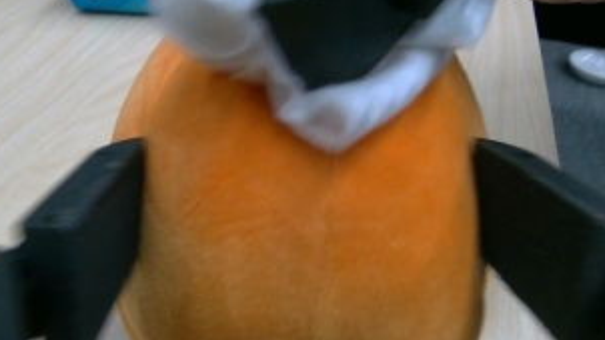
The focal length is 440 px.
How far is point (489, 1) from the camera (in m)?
0.07
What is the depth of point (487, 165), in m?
0.08
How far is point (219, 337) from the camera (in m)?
0.07
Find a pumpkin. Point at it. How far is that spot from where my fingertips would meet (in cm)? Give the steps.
Where the fingertips would meet: at (305, 163), depth: about 11.4 cm
Pumpkin: at (307, 273), depth: about 6.8 cm
Ahead = object depth - fingertip depth = 6.8 - 11.4 = -4.6 cm
Right of the fingertips: about -0.3 cm
Down from the fingertips: about 1.4 cm
Distance = sqrt(ahead^2 + right^2 + down^2) = sqrt((-4.6)^2 + (-0.3)^2 + 1.4^2) = 4.8 cm
